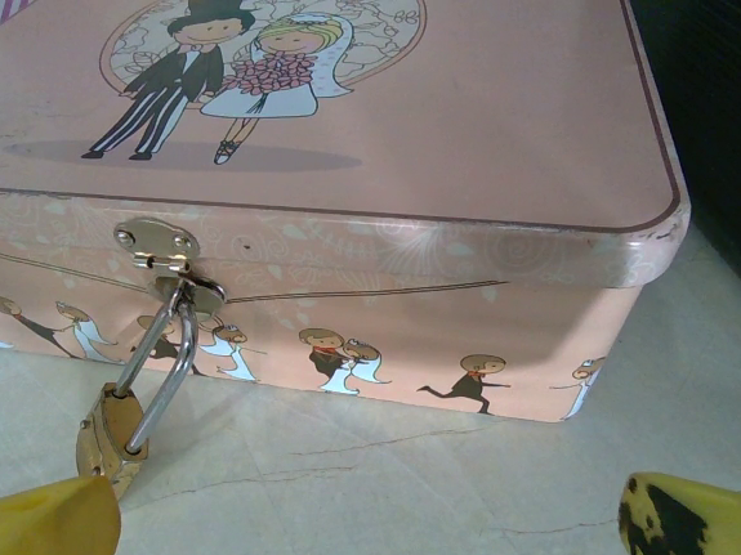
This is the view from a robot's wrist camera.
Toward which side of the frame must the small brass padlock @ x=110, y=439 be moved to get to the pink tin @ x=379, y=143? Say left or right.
Right
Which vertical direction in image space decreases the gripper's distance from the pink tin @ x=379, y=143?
Up
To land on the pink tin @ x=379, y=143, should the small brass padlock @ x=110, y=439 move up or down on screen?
Up
